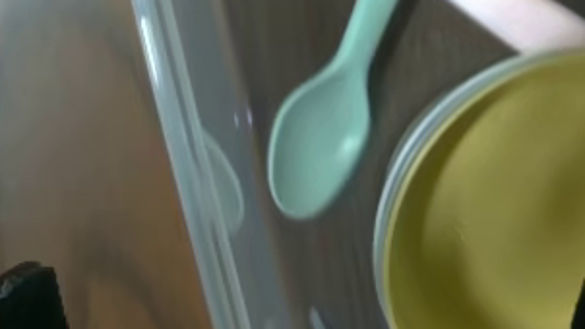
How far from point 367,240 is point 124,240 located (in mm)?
90

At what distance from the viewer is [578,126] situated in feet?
0.69

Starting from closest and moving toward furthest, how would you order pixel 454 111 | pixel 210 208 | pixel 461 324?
pixel 454 111 → pixel 461 324 → pixel 210 208

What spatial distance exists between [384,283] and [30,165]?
0.13 metres

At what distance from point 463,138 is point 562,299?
0.234 ft

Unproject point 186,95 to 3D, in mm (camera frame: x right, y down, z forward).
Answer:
(-38, -25, 226)

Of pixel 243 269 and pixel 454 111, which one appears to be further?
pixel 243 269

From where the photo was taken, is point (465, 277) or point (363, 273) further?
point (363, 273)

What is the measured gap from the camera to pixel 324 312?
25.0 cm

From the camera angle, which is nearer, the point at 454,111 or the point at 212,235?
the point at 454,111

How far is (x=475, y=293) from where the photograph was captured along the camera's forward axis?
22.4cm

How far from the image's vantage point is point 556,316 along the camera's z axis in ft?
0.74

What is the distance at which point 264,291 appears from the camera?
0.25m

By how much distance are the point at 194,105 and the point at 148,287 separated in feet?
0.23

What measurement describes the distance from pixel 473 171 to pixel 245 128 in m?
0.08

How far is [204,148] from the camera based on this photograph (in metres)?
0.23

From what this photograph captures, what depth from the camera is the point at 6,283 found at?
8.7 cm

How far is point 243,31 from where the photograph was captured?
0.22 metres

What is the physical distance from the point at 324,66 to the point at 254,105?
29 mm

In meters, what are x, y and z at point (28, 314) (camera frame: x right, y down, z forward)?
(-0.036, 0.020, 0.090)

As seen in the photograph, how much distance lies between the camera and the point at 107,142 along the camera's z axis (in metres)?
0.23

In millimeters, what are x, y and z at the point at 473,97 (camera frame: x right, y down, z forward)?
(51, -19, 176)

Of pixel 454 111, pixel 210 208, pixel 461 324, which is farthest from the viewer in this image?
pixel 210 208
